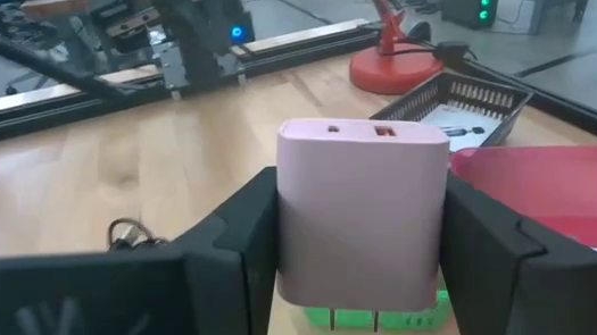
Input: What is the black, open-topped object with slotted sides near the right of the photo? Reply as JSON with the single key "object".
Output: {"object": "basket"}
Input: Estimate the distance from the camera to the pink cube seen at <363, 212>. Reply in plain English.
Output: It's 8.4 centimetres away.
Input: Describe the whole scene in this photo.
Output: A black gripper holds a pale pink block-shaped device with two ports on top, above a light wooden tabletop. Something bright green is just beneath it, a pinkish-red container and a black basket are to the right, and a small bundle of dark cable lies to the left. In the background are a red round-based object, dark equipment and a grey floor with small blue and green lights.
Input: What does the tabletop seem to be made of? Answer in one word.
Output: Wood
